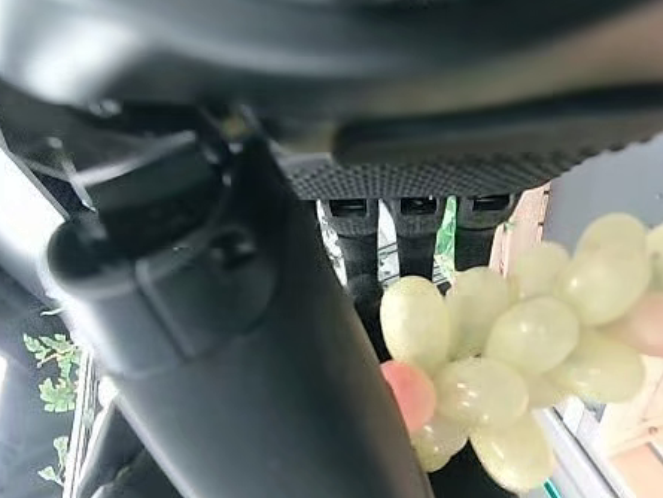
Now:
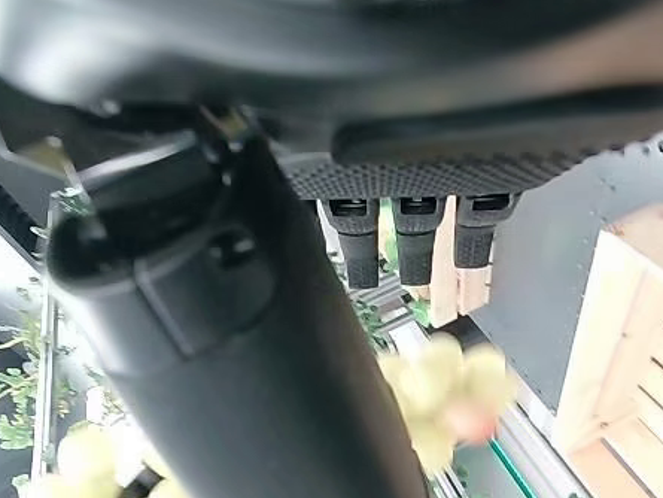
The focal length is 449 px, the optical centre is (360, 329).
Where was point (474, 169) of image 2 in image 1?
on the gripper
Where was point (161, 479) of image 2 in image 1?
hidden
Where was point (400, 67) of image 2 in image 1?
on the gripper
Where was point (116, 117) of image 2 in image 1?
on the gripper
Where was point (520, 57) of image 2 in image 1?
on the gripper
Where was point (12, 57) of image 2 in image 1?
on the gripper
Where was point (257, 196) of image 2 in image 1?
on the gripper
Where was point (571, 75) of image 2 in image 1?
on the gripper
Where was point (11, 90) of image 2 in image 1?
on the gripper
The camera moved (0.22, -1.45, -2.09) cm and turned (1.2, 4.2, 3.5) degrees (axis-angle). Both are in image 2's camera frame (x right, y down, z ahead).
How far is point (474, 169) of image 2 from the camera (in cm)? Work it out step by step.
Same point in image 1: it moves with the camera, so can't triangulate
Depth by eye ~ 7.9 cm
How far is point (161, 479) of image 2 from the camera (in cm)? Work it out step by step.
Same point in image 1: hidden, so can't triangulate
Depth by eye ~ 16.8 cm
